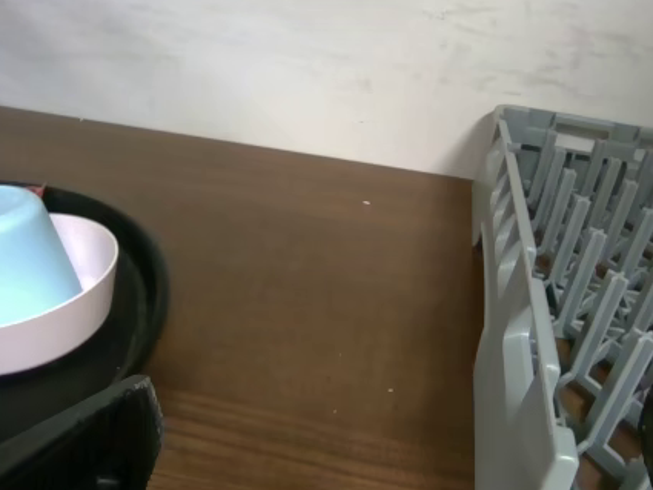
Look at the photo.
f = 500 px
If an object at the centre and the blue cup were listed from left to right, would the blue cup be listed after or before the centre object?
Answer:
before
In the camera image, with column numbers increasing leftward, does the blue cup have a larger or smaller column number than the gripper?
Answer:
larger
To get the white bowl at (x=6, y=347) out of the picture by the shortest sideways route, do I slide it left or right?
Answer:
left
